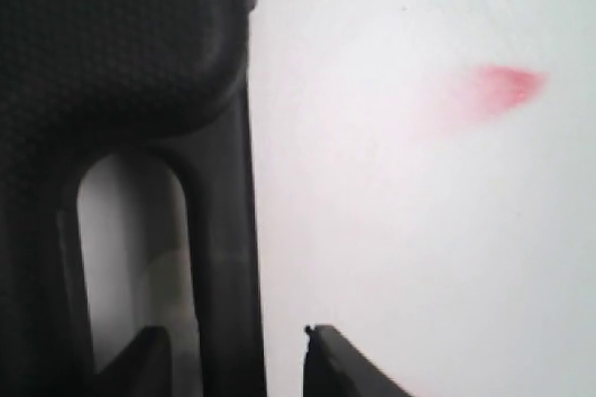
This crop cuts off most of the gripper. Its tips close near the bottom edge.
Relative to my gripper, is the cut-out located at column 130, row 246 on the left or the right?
The cut-out located at column 130, row 246? left.
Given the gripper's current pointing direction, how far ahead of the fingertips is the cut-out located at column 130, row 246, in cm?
Roughly 3.4 cm ahead of the tips.
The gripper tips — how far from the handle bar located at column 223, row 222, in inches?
I'd put it at 1.5 in.
